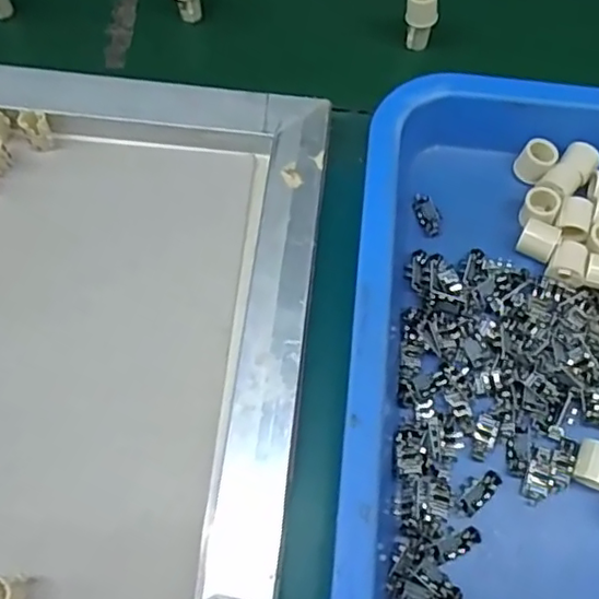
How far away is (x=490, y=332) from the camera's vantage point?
0.335 metres

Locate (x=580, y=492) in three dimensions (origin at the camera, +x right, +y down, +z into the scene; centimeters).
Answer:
(13.3, 9.1, 31.4)

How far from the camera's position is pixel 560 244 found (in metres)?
0.348

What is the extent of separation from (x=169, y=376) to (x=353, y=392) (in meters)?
0.148

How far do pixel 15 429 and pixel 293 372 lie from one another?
0.525 ft

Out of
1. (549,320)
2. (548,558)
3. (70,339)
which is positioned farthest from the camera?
(70,339)

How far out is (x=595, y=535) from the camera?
308 mm

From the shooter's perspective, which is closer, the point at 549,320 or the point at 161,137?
the point at 549,320

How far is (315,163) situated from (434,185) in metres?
0.073

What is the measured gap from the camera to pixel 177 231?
40.2 centimetres

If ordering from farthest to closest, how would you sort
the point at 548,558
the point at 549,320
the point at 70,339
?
the point at 70,339, the point at 549,320, the point at 548,558

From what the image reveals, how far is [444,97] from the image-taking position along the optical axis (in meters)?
0.362

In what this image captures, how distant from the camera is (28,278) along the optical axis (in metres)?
0.381

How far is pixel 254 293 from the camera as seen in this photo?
33.7cm

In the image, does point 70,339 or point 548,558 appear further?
point 70,339

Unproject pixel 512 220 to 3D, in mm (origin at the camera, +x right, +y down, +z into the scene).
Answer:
(120, -45, 370)

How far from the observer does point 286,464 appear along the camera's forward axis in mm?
308

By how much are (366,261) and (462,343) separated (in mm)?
65

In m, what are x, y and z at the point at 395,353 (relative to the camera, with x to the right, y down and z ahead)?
(0.048, 0.027, 0.336)

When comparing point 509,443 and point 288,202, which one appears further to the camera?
point 288,202

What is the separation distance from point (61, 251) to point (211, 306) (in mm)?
91

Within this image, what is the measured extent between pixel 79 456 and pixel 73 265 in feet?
0.353

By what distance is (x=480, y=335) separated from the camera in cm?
33.5
